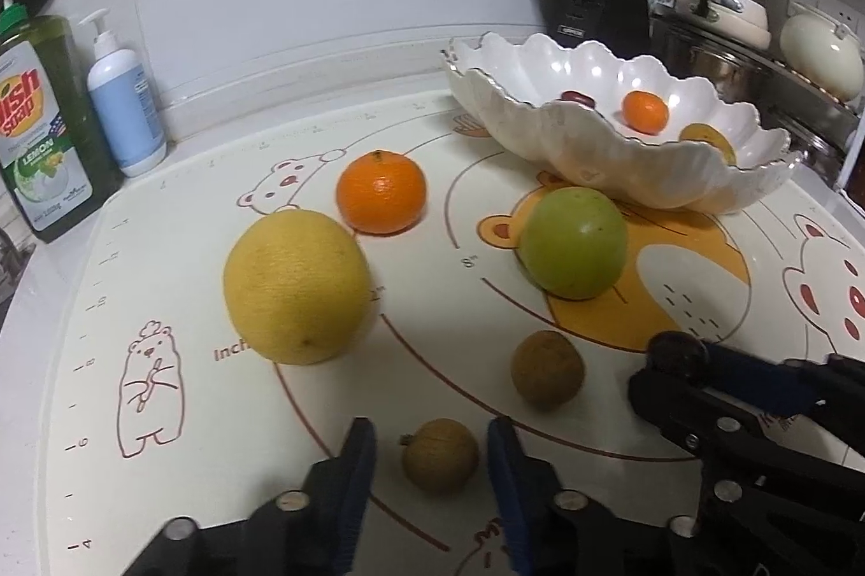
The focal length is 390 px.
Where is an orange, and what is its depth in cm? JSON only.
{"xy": [383, 190], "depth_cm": 17.7}
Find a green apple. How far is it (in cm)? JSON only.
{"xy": [571, 251], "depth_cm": 14.6}
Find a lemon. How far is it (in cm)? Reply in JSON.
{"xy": [295, 273], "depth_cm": 11.4}
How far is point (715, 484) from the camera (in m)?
0.07
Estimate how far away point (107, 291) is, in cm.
18.5
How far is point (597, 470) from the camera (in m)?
0.12
